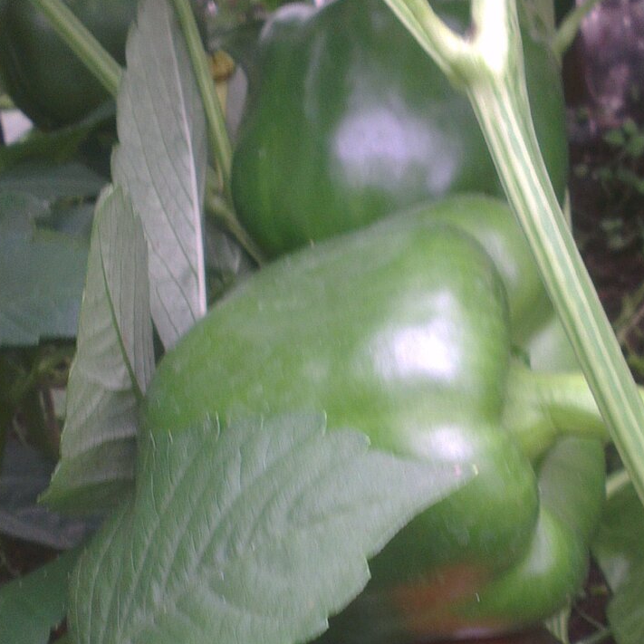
distance from the broad green leaf at <221, 576> to the large green pepper at <413, 400> is roughly six centimetres
The span of the large green pepper at <413, 400> from edge to edge is nine centimetres.
The distance between the lens and the large green pepper at <413, 400> is thirty centimetres.
